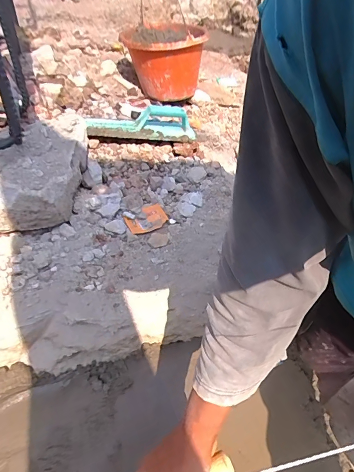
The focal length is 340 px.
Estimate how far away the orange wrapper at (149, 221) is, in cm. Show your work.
Edges: (127, 228), (164, 211)
True size ≈ 8.2 cm
Size in pixels = √((164 − 127)² + (228 − 211)²) = 41 px
Depth = focal length × true size ÷ size in pixels = 340 × 8.2 ÷ 41 = 68.0 cm
